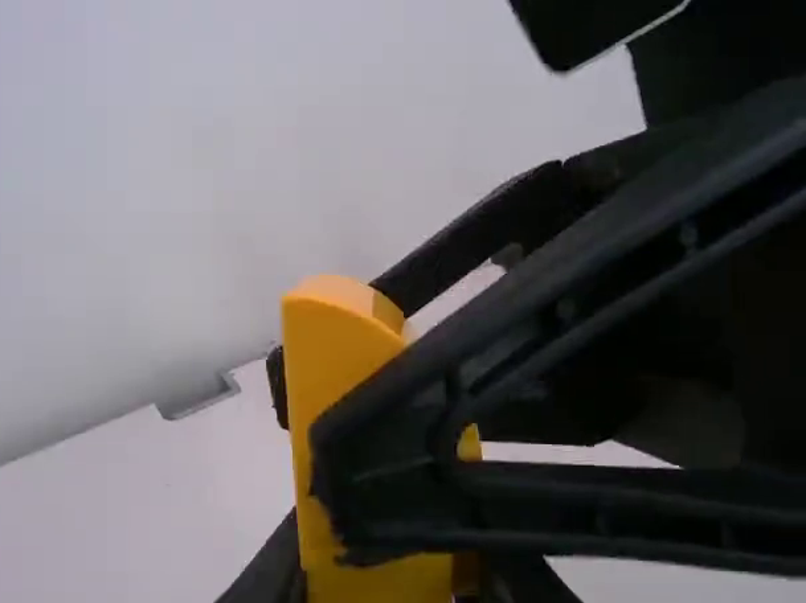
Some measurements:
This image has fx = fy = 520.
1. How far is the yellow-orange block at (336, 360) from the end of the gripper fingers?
Estimated at 4.5 cm.
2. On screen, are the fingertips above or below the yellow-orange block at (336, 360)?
In the 2D image, the fingertips are below the yellow-orange block at (336, 360).
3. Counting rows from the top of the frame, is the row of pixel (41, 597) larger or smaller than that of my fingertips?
The row number is larger for pixel (41, 597).
